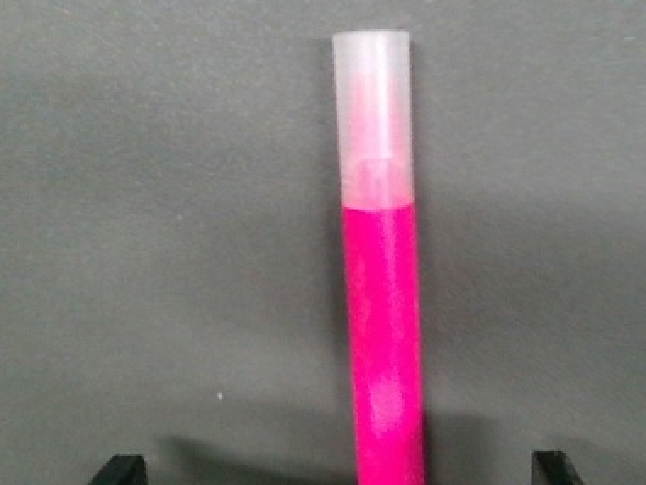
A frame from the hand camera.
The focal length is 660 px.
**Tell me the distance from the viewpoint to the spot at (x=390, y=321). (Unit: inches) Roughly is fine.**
It's roughly 6 in from the lens.

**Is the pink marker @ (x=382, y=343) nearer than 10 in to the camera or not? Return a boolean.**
True

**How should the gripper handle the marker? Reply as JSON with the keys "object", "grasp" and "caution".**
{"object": "marker", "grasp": "close the fingers on both sides of the barrel", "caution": "grip gently and avoid pulling on the cap"}

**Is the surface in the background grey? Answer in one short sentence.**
Yes, the background surface is grey.

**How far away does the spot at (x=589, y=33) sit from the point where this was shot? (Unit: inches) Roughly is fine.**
Maybe 5 in.

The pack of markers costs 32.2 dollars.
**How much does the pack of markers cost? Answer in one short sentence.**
The pack of markers costs 32.2 dollars.

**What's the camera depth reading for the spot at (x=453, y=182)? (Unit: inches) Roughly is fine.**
Roughly 6 in from the viewpoint.

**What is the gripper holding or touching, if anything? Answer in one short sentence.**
The gripper does not appear to be holding anything, as its two dark fingertips are apart and clear of the marker.

